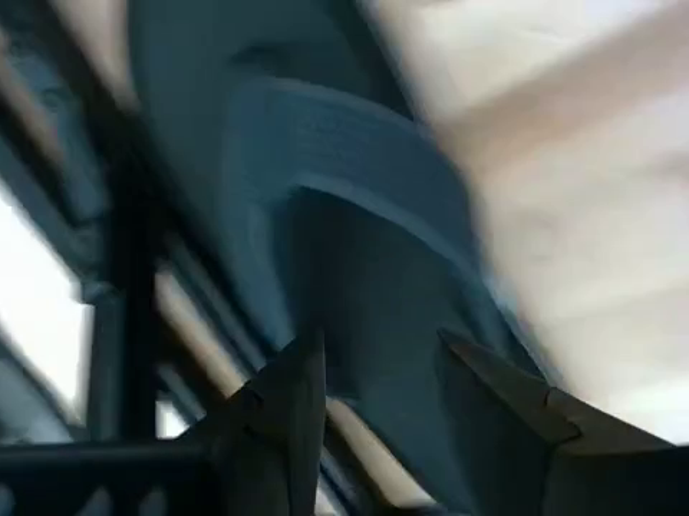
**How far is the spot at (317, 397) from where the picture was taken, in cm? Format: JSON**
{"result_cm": 8.7}

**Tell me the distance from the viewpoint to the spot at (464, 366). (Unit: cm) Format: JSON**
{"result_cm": 8.5}

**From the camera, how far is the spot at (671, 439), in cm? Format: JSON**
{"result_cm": 20.0}

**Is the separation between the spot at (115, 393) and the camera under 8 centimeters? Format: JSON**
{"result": false}

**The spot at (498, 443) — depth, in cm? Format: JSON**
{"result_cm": 7.3}

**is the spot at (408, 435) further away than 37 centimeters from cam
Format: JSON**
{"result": false}

